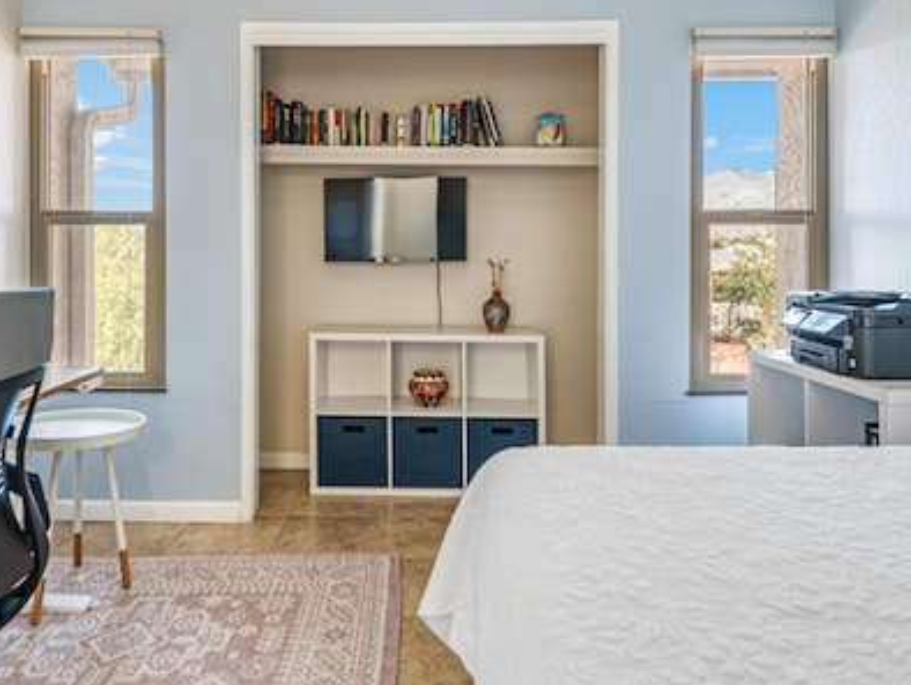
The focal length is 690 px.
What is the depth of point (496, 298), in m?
3.486
